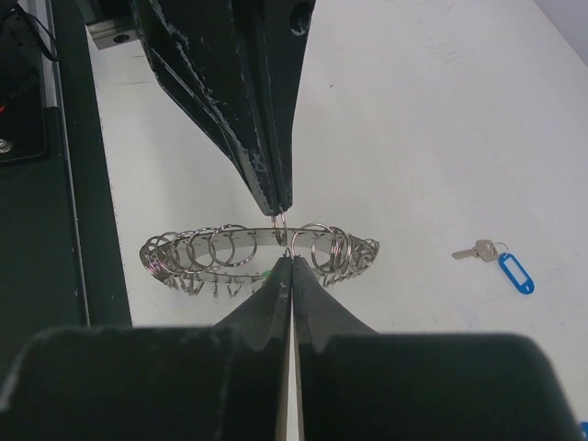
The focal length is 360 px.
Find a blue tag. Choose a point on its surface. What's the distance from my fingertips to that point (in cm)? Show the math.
Where the fingertips would meet: at (291, 267), depth ≈ 14.9 cm
Blue tag: at (509, 264), depth ≈ 38.2 cm
Ahead = object depth - fingertip depth = 38.2 - 14.9 = 23.3 cm
Right of the fingertips ≈ 23.2 cm
Down from the fingertips ≈ 2.4 cm
Total distance = sqrt(ahead^2 + right^2 + down^2) = sqrt(23.3^2 + 23.2^2 + 2.4^2) = 33.0 cm
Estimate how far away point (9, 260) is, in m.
0.304
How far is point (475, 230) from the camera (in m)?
0.396
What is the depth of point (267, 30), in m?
0.103
